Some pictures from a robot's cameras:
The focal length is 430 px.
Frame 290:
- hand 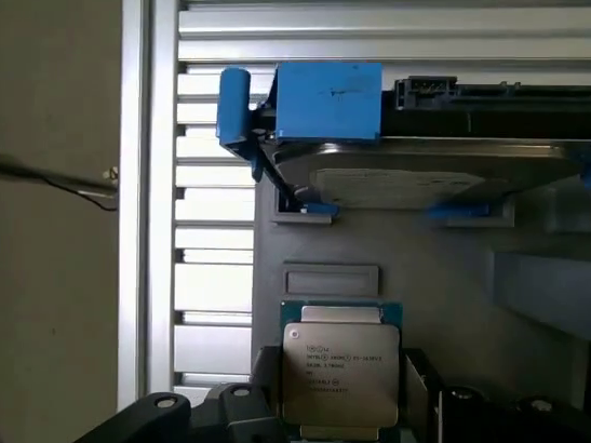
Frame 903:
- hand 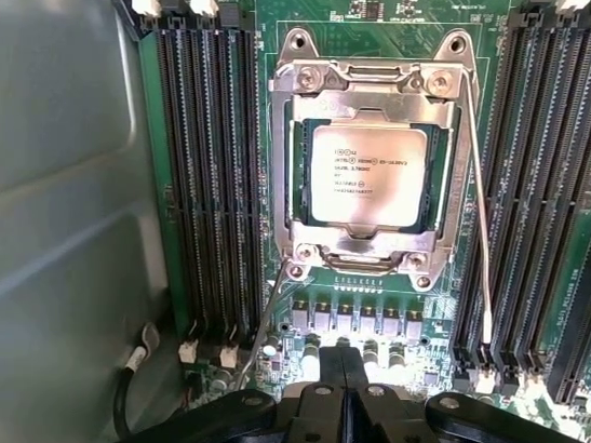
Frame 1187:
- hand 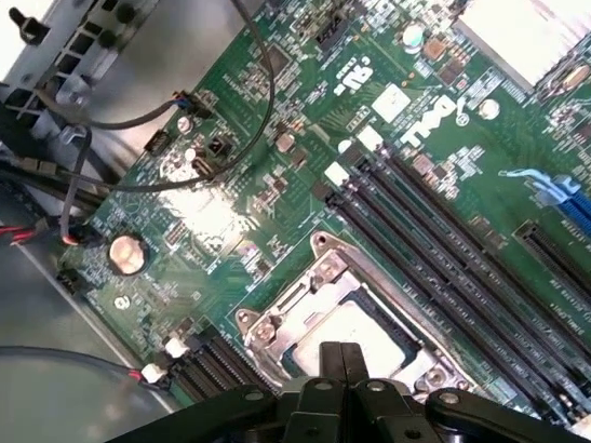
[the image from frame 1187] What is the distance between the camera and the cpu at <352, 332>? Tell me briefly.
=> Somewhere near 7.7 inches.
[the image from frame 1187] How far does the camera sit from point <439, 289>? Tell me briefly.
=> 7.5 inches, roughly.
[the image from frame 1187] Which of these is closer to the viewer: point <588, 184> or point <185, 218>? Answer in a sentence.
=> It looks like point <588, 184> is nearer.
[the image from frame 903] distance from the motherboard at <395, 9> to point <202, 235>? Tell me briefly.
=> Around 4.7 inches.
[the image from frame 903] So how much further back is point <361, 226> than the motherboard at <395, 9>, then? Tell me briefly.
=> Approximately 0.9 inches.
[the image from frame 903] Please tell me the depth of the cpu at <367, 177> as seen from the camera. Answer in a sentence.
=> The cpu at <367, 177> sits about 6.4 inches away.
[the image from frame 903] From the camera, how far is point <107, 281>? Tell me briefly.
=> About 6.6 inches from the camera.
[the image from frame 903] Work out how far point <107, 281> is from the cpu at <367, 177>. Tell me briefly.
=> About 4.3 inches.
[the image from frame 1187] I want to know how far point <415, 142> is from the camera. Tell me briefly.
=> About 7.5 inches from the camera.
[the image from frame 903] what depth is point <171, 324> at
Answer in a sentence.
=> I'd estimate 8.5 inches.
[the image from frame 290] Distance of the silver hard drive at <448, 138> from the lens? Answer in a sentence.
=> The camera is 4.3 inches from the silver hard drive at <448, 138>.
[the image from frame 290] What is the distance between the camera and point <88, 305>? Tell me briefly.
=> Around 44.6 inches.
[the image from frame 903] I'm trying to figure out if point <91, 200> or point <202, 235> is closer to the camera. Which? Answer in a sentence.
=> Point <91, 200> sits closer.
